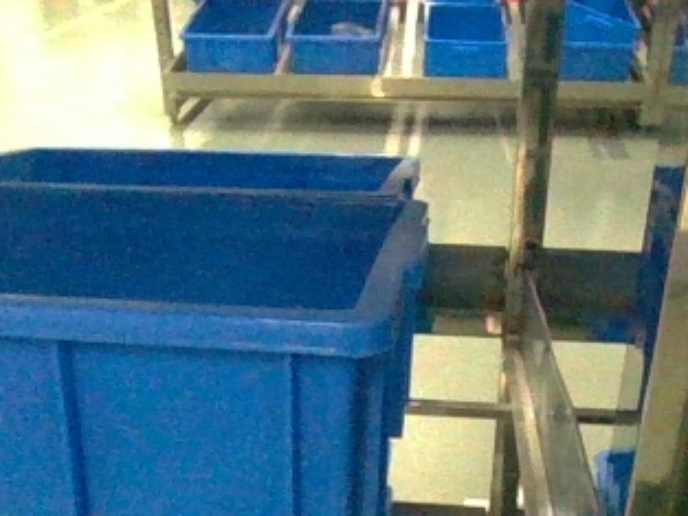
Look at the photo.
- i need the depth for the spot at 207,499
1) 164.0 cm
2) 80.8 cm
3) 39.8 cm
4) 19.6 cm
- 3
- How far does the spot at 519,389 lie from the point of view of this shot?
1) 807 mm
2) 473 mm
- 1
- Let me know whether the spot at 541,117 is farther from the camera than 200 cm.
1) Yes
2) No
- 2
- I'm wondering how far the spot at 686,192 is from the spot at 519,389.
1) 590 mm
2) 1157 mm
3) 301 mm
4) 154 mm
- 1
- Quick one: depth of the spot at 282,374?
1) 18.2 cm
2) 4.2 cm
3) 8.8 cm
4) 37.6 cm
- 4
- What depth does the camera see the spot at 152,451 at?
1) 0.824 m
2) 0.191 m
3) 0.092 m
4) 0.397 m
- 4
